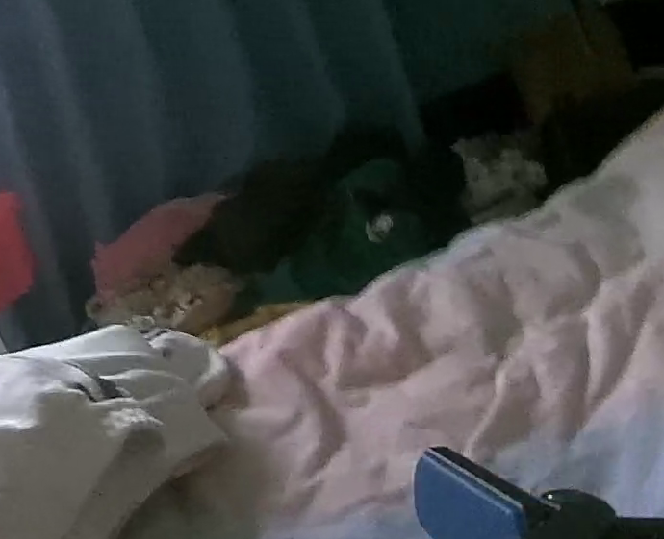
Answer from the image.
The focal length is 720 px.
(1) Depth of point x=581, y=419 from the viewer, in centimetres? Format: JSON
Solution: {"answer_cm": 40.9}
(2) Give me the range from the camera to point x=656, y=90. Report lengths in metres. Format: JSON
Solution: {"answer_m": 1.240}
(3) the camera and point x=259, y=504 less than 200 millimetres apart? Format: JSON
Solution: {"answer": false}
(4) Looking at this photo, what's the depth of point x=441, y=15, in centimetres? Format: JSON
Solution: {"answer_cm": 167.5}
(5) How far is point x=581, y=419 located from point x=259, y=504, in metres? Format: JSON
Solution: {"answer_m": 0.206}
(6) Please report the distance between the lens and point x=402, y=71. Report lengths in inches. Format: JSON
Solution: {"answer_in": 64.7}
